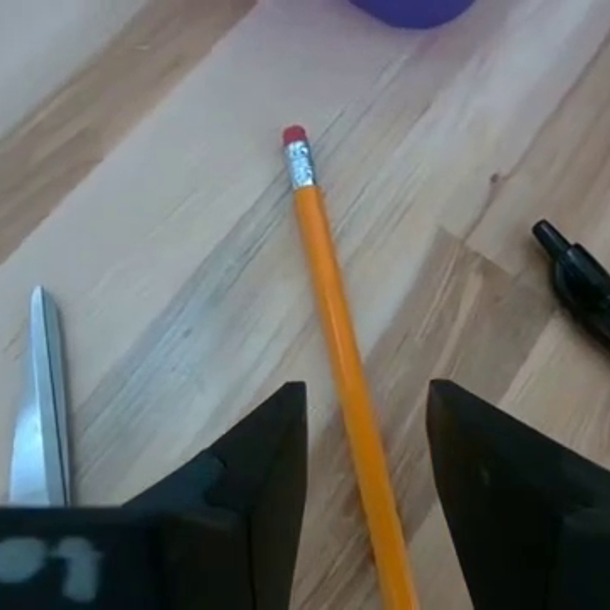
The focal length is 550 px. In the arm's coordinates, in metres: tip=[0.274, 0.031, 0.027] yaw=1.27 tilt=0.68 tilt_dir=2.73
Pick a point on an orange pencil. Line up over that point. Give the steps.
Orange pencil: at (363, 438)
Going straight down, the gripper lands at: (355, 423)
Offset right in the picture ≈ 0.002 m
Offset up in the picture ≈ -0.004 m
Picture right, in the arm's axes = (cos(yaw), sin(yaw)) = (cos(1.27), sin(1.27)) = (0.296, 0.955)
Picture up, in the arm's axes = (-sin(yaw), cos(yaw)) = (-0.955, 0.296)
Move = offset right · picture right + offset up · picture up = 0.002 · (0.296, 0.955) + (-0.004) · (-0.955, 0.296) = (0.004, 0.001) m
Goal = tip + move = (0.274, 0.031) + (0.004, 0.001) = (0.278, 0.032) m
Distance to move = √(0.004² + 0.001²) = 0.004 m
Already lined up (within 0.02 m)? 0.004 < 0.02, so yes
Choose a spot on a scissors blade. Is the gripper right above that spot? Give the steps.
Scissors blade: at (39, 473)
Going straight down, the gripper lands at: (355, 423)
Offset right in the picture ≈ -0.075 m
Offset up in the picture ≈ -0.013 m
Picture right, in the arm's axes = (cos(yaw), sin(yaw)) = (cos(1.27), sin(1.27)) = (0.296, 0.955)
Picture up, in the arm's axes = (-sin(yaw), cos(yaw)) = (-0.955, 0.296)
Move = offset right · picture right + offset up · picture up = -0.075 · (0.296, 0.955) + (-0.013) · (-0.955, 0.296) = (-0.010, -0.075) m
Goal = tip + move = (0.274, 0.031) + (-0.010, -0.075) = (0.264, -0.044) m
Distance to move = √((-0.010)² + (-0.075)²) = 0.076 m
Lined up (within 0.02 m)? 0.076 ≥ 0.02, so no
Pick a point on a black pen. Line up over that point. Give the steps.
Black pen: at (604, 312)
Going straight down, the gripper lands at: (355, 423)
Offset right in the picture ≈ 0.066 m
Offset up in the picture ≈ 0.029 m
Picture right, in the arm's axes = (cos(yaw), sin(yaw)) = (cos(1.27), sin(1.27)) = (0.296, 0.955)
Picture up, in the arm's axes = (-sin(yaw), cos(yaw)) = (-0.955, 0.296)
Move = offset right · picture right + offset up · picture up = 0.066 · (0.296, 0.955) + 0.029 · (-0.955, 0.296) = (-0.008, 0.072) m
Goal = tip + move = (0.274, 0.031) + (-0.008, 0.072) = (0.266, 0.103) m
Distance to move = √((-0.008)² + 0.072²) = 0.072 m
Already lined up (within 0.02 m)? 0.072 ≥ 0.02, so no
